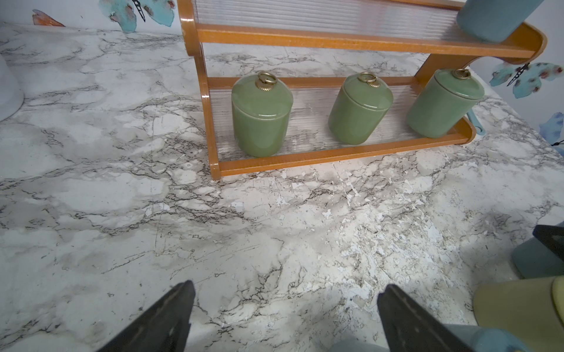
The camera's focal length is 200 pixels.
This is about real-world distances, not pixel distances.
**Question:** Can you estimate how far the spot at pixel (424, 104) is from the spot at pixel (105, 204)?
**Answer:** roughly 492 mm

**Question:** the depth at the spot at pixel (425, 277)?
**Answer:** roughly 260 mm

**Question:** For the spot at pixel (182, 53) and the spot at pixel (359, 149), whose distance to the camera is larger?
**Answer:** the spot at pixel (182, 53)

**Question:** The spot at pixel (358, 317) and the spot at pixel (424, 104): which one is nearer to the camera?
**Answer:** the spot at pixel (358, 317)

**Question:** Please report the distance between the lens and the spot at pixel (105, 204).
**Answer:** roughly 234 mm

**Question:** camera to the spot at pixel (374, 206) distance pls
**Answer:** roughly 299 mm

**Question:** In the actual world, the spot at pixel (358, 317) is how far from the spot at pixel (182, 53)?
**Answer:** roughly 509 mm

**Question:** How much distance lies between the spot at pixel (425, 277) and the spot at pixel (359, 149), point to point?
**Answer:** roughly 188 mm

